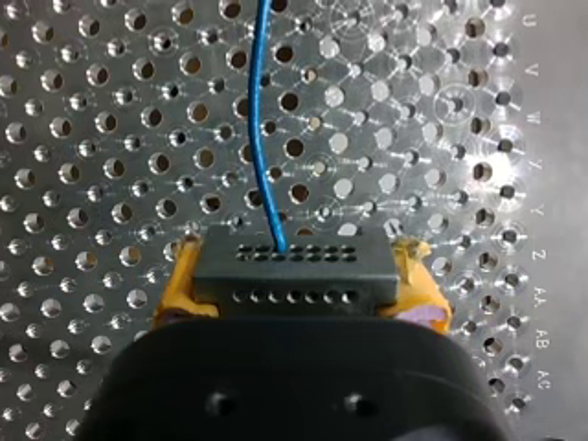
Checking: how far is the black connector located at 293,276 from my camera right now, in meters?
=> Around 0.112 m
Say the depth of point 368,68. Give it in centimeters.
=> Around 23.7 cm
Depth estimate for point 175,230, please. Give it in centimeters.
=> Around 24.9 cm
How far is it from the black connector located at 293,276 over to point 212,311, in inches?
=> Around 0.7 in
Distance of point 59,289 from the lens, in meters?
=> Around 0.255 m
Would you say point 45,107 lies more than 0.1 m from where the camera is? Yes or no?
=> Yes
